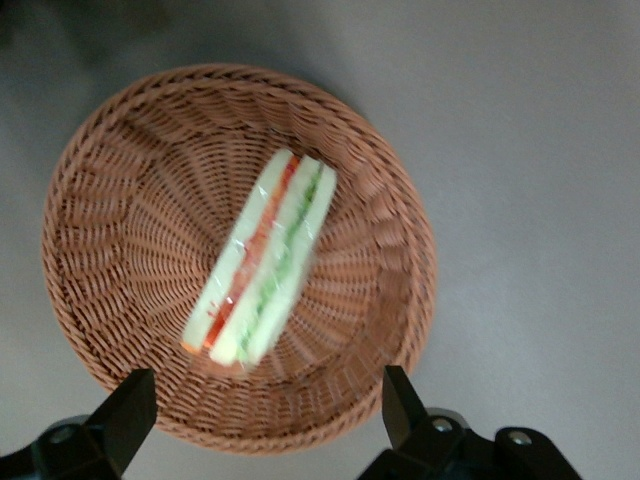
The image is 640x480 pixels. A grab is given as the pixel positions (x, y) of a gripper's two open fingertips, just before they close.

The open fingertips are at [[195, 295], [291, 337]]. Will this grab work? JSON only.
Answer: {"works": true}

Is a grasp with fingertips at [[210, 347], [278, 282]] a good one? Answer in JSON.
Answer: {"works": false, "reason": "slips"}

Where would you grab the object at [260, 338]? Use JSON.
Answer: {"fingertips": [[187, 270], [314, 314]]}

